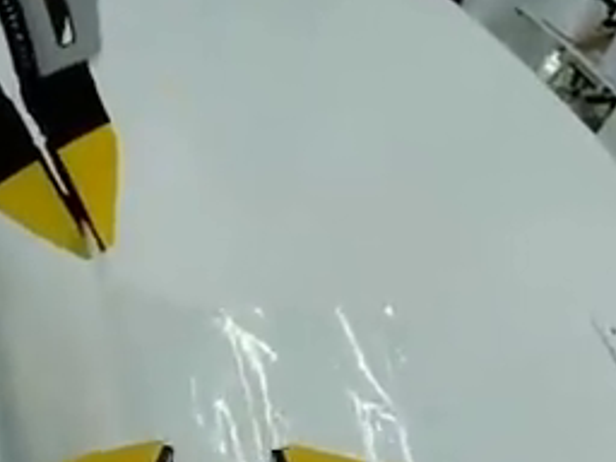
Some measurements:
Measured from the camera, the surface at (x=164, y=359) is 0.231 meters away.
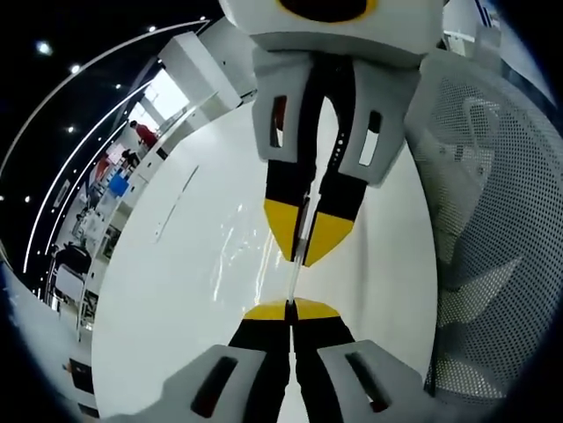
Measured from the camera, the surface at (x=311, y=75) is 0.073 meters away.
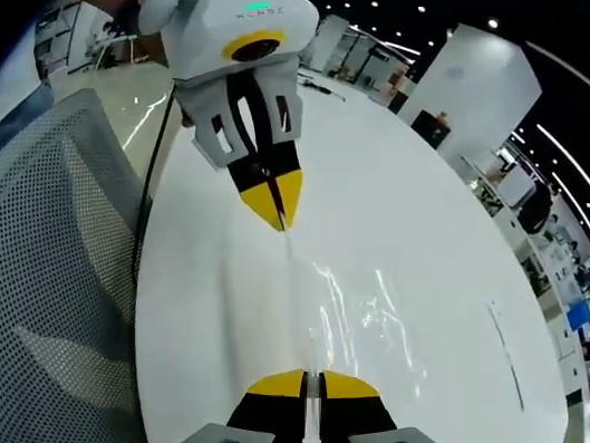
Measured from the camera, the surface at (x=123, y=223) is 0.205 meters away.
